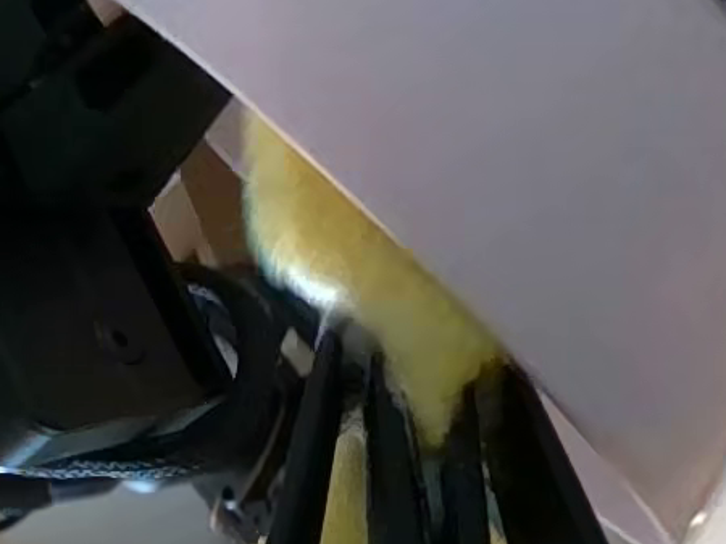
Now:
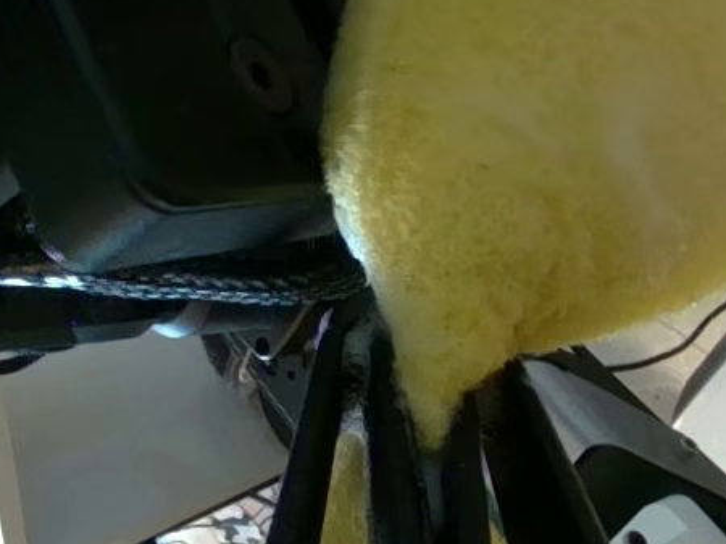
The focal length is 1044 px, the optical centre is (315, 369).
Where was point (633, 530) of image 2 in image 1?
out of view
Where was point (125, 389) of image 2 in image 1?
out of view
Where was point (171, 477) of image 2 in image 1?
out of view
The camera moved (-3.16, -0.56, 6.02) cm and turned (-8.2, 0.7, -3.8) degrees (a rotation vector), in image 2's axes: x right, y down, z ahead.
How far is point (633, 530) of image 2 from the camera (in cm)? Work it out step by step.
Match in image 1: out of view, so can't triangulate
Depth by eye ≈ 43.2 cm
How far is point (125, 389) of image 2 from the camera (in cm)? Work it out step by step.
Match in image 1: out of view, so can't triangulate
Depth by eye ≈ 217.6 cm
